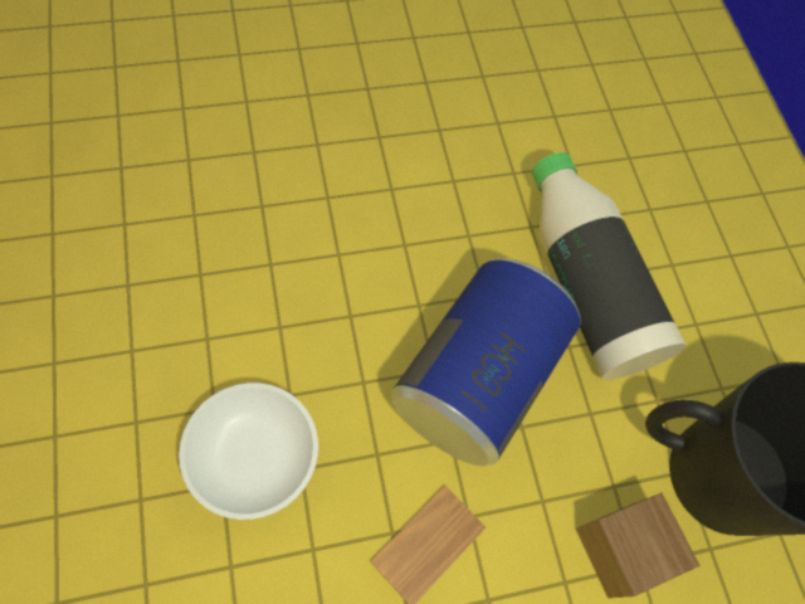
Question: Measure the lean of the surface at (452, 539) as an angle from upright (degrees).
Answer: 90

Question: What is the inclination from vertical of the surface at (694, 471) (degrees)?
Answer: 5

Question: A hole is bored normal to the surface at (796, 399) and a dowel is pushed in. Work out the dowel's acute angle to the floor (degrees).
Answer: 5

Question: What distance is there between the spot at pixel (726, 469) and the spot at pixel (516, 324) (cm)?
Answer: 13.5

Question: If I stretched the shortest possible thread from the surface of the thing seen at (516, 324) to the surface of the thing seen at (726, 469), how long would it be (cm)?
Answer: 6.0

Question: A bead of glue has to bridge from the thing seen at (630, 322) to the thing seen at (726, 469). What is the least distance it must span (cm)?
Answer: 3.2

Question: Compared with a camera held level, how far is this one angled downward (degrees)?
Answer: 65

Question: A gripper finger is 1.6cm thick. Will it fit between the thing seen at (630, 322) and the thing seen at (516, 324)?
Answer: No.

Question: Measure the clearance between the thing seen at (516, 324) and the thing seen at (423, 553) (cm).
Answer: 1.7

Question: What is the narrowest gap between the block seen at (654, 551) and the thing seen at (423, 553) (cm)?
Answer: 5.6

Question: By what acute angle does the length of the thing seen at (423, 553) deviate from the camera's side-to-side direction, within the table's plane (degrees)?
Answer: 45

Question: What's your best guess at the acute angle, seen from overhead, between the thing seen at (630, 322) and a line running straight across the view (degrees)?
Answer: 72

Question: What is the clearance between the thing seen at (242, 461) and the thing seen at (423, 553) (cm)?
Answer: 5.8

